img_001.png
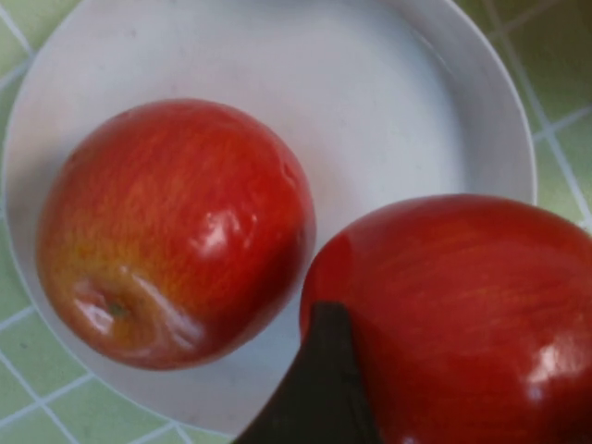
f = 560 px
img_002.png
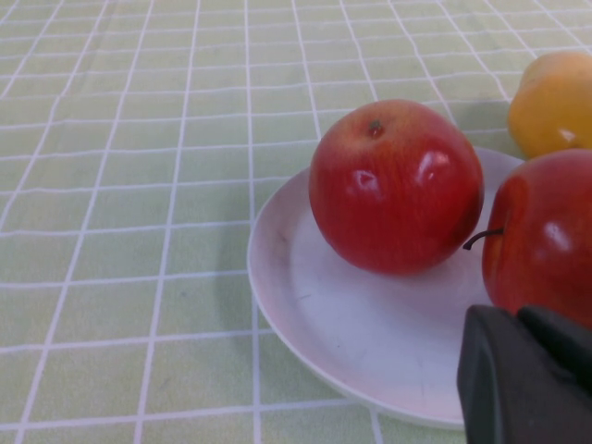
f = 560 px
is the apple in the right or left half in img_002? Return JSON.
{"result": "right"}
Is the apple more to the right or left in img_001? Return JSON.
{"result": "left"}
